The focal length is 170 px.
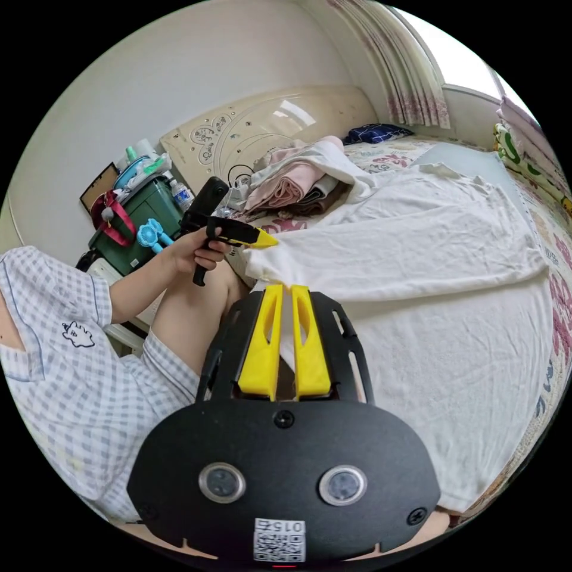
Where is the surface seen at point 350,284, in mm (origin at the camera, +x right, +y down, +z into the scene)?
(105, -8, 260)

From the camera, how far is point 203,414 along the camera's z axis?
43mm

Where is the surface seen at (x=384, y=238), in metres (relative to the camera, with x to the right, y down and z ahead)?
(0.199, -0.101, 0.293)

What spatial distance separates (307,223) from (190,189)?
3.131ft

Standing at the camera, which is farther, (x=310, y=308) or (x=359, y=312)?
(x=359, y=312)

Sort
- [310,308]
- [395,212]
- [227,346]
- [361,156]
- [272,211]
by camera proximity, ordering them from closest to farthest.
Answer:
[227,346], [310,308], [395,212], [272,211], [361,156]

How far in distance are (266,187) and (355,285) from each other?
0.515 metres

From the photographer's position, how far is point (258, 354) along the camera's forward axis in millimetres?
72

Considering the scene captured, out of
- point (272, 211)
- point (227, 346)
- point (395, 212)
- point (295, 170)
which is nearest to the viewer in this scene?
point (227, 346)

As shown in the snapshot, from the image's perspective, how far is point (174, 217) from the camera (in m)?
0.753

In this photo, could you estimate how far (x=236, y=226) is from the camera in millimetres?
235

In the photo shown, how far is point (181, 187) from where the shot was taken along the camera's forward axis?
729 mm

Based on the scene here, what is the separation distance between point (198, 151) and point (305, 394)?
136.7 cm

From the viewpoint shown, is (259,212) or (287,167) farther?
(259,212)

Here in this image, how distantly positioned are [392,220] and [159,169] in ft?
3.391

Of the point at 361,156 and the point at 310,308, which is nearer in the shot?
the point at 310,308

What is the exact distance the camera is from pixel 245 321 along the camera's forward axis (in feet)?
0.289

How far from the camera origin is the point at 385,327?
8.23 inches

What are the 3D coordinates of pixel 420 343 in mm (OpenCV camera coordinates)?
(179, 71, 173)

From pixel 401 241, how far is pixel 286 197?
0.370 meters

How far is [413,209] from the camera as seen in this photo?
31.3cm

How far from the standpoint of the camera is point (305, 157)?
0.446 meters

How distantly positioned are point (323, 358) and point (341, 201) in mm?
558
